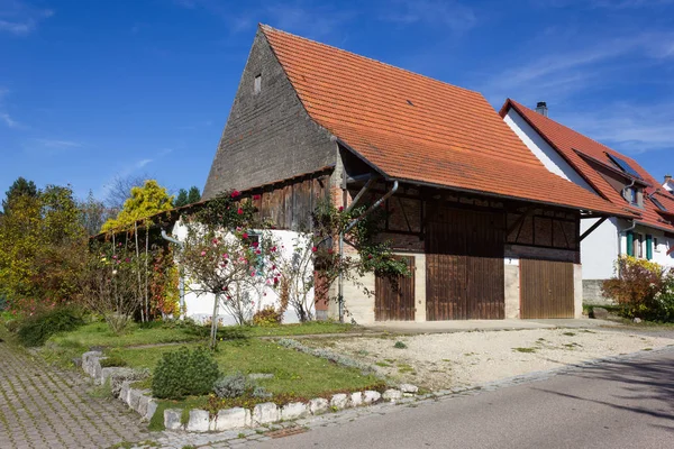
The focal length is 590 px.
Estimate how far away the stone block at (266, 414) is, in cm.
620.1
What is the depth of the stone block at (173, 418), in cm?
588.7
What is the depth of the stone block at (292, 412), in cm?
640.8
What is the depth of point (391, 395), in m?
7.39
